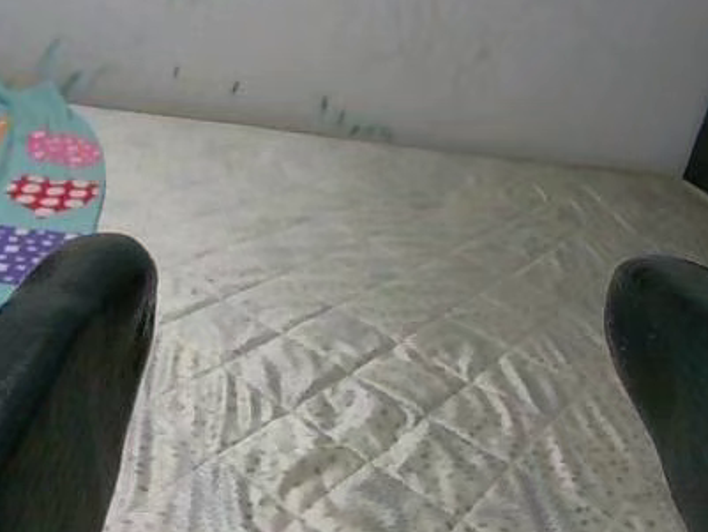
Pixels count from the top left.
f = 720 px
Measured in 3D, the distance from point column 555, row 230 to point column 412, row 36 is 18.5 in.
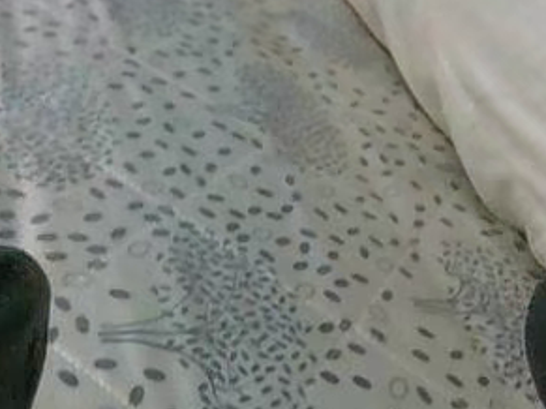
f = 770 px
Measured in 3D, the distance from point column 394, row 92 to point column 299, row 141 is 4.8 in.
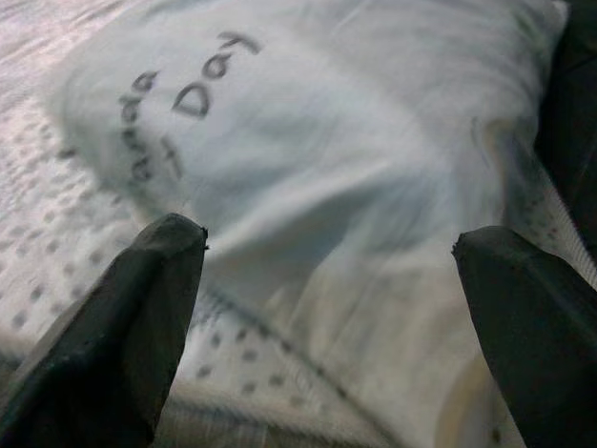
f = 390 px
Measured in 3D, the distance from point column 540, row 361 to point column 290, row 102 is 5.6 in.
